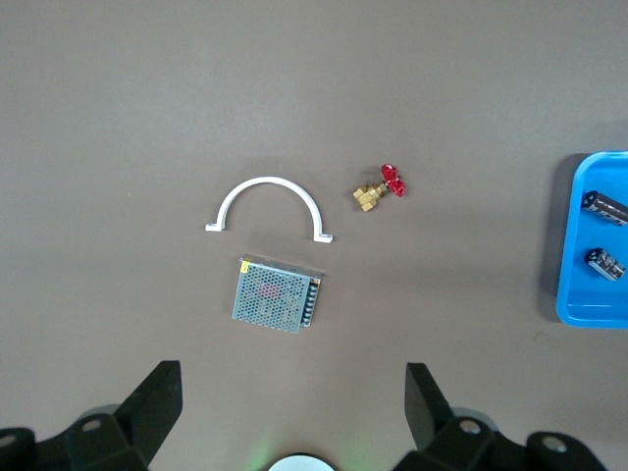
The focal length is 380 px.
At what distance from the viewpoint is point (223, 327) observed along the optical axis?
65.7 cm

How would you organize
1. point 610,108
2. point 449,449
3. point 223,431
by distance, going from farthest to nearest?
point 223,431, point 610,108, point 449,449

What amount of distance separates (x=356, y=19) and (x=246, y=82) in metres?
0.18

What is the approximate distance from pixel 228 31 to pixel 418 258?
449mm

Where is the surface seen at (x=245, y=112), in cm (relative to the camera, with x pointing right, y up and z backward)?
(-10.9, 19.5, -58.0)

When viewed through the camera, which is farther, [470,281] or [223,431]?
[223,431]

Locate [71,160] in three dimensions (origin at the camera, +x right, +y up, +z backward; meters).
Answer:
(-0.402, 0.130, -0.616)

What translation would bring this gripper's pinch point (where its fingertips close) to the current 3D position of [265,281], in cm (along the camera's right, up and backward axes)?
(-7.1, -0.2, -43.1)

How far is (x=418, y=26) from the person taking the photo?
1.759 ft

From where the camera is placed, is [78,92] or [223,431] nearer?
[78,92]

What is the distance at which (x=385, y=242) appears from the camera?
604 mm

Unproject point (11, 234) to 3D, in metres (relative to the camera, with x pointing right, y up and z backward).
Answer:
(-0.527, 0.010, -0.650)

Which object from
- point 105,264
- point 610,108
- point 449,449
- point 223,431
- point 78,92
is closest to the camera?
point 449,449

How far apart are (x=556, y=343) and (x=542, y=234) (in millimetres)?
188

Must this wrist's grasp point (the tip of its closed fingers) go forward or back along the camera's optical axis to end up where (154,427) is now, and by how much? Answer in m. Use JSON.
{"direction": "back", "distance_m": 0.037}

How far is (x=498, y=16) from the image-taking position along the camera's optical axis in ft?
1.72

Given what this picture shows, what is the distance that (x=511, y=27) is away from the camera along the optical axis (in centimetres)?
52.7

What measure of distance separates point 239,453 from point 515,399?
504 millimetres

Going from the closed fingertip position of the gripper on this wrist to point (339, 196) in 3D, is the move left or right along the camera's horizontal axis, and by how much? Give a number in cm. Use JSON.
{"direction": "right", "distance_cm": 4.4}

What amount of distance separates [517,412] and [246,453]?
49.0cm

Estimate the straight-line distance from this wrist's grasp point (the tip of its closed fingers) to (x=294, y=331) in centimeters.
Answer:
46.6

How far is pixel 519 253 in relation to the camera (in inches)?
23.26

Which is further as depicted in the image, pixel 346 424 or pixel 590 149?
pixel 346 424

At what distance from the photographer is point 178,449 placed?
71.6 cm

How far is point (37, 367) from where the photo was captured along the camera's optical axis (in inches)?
27.61

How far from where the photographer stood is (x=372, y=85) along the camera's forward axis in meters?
0.56

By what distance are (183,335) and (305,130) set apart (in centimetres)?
40.8
